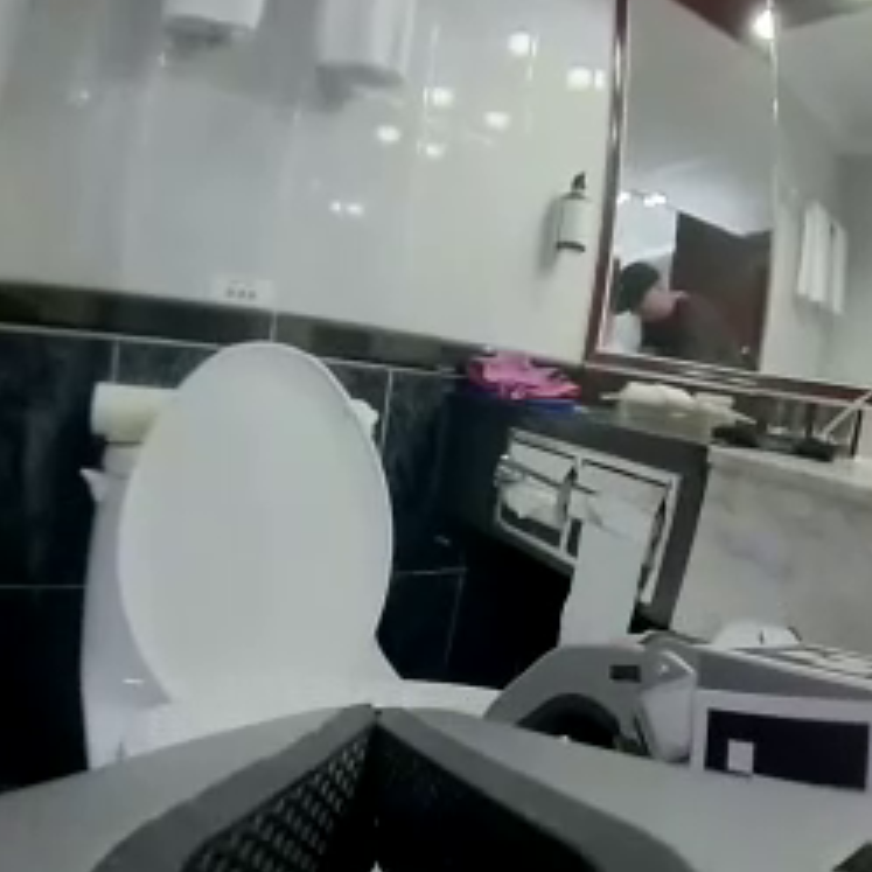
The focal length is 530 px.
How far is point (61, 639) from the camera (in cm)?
77.6
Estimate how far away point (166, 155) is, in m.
0.707
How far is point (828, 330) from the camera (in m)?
0.936
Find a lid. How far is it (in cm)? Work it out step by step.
Pixel: (257, 513)
Edge pixels: (234, 349), (269, 677)
Size in the image = √((269 − 234)² + (677 − 349)²) = 330 px
True size ≈ 41.9 cm
Distance = focal length × true size ÷ size in the image = 530 × 41.9 ÷ 330 = 67.3 cm
